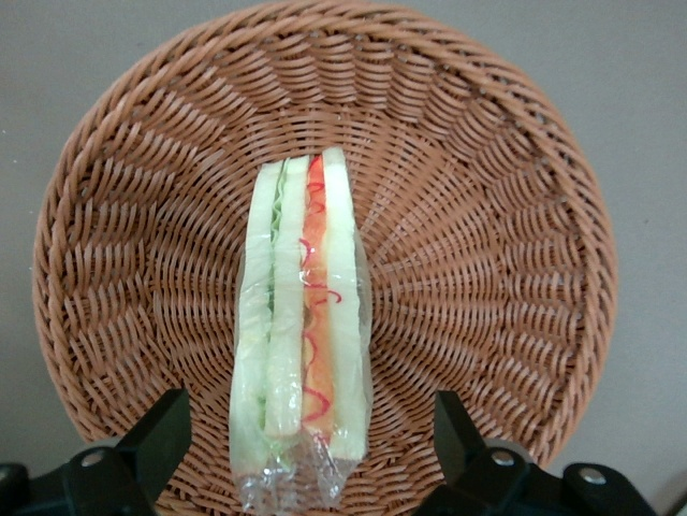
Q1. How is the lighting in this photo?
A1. Soft and fairly even, slightly dim

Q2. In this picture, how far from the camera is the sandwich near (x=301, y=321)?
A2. 162 millimeters.

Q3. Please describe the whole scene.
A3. A sandwich in clear plastic wrap lies in a round, brown wicker basket, seen from above. The basket rests on a plain grey surface. Two black gripper fingers reach in from the bottom corners.

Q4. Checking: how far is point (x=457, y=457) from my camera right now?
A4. 116 millimeters.

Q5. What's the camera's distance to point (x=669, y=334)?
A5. 272 millimeters.

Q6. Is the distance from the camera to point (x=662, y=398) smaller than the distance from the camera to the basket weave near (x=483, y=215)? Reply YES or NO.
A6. NO.

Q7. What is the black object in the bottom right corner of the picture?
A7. It is one of the gripper's black fingers, with metal screws in it.

